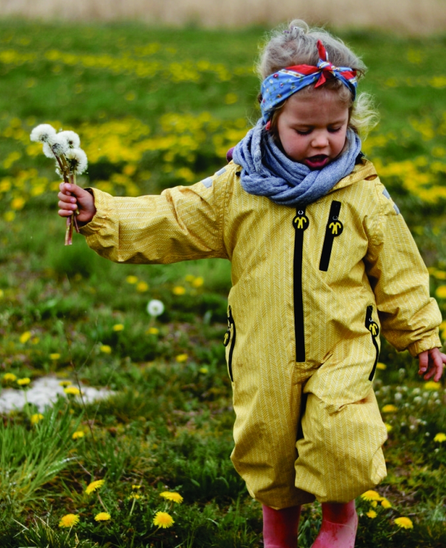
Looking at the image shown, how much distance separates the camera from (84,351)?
23.3ft

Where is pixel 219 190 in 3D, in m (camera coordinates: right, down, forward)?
(-0.01, -0.26, 4.29)

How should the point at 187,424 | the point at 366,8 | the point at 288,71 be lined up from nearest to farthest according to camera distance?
the point at 288,71, the point at 187,424, the point at 366,8

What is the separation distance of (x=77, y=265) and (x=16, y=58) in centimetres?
1212

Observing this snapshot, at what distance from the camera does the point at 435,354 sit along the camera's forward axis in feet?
14.2

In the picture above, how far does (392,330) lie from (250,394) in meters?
0.53

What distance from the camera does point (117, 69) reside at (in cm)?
2008

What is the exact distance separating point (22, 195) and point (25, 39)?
43.7ft

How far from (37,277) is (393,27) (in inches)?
1052

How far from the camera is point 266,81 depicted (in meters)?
4.14

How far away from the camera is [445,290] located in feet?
26.0

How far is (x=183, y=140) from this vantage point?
13.0m

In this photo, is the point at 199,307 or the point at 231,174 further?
the point at 199,307

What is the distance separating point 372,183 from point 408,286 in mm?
336

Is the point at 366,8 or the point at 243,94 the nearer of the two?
the point at 243,94

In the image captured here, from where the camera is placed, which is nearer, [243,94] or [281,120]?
[281,120]

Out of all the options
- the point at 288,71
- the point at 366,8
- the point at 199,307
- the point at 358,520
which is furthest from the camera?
the point at 366,8

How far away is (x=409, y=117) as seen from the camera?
691 inches

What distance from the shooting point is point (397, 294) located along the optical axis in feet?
14.0

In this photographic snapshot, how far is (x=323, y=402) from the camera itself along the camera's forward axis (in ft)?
13.0

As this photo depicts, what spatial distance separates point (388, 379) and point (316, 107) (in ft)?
9.67

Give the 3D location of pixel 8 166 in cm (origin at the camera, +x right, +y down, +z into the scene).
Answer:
(-189, -95, 1229)

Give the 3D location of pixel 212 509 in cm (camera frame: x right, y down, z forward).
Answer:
(-4, 84, 495)
